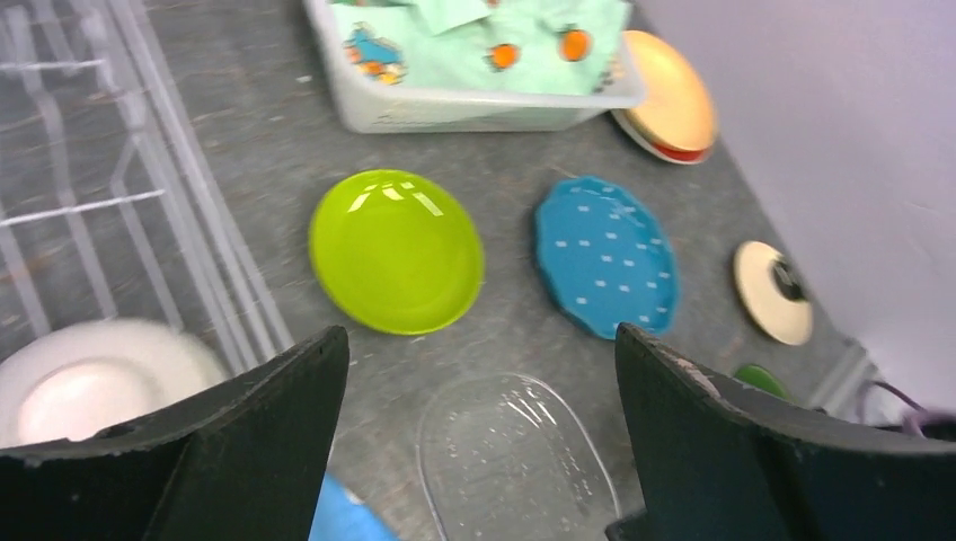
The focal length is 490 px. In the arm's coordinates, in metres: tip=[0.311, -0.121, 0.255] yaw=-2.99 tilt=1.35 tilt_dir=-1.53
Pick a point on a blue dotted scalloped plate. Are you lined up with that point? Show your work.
Blue dotted scalloped plate: pixel (605, 254)
Where the gripper would land if lowered vertically: (327, 431)
Gap right in the image ≈ 0.276 m
Gap up in the image ≈ 0.204 m
Image right, in the arm's axes = (cos(yaw), sin(yaw)) = (cos(-2.99), sin(-2.99)) = (-0.989, -0.151)
Image up, in the arm's axes = (-sin(yaw), cos(yaw)) = (0.151, -0.989)
Move = gap right · image right + gap up · image up = 0.276 · (-0.989, -0.151) + 0.204 · (0.151, -0.989) = (-0.242, -0.243) m
New position = tip + move = (0.311, -0.121) + (-0.242, -0.243) = (0.069, -0.364) m
Distance to move = √((-0.242)² + (-0.243)²) = 0.343 m
Lined up (within 0.02 m)? 0.343 ≥ 0.02, so no
